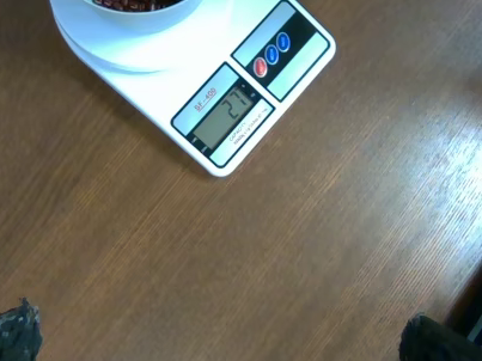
- right shift needed to reach the bowl at (x=145, y=22)?
- no
- how should u move the fingers to reach the scale at (x=214, y=74) (side, height, depth)
Give it in centimeters. Roughly is fine.
- Relative to the jaws and in their own frame, the scale at (x=214, y=74) is 1 centimeter to the left, 2 centimeters up and 25 centimeters forward.
- How far forward along the gripper's axis does the bowl at (x=145, y=22) sit relative to the gripper's fingertips? Give it in centimeters. Roughly is fine.
- The remaining forward travel before the fingers are even with the bowl at (x=145, y=22) is 22 centimeters.
- To get the bowl at (x=145, y=22) straight ahead of the gripper, up or down in its camera view?
- As shown by the wrist cam, the gripper reaches the bowl at (x=145, y=22) in aim by moving up.
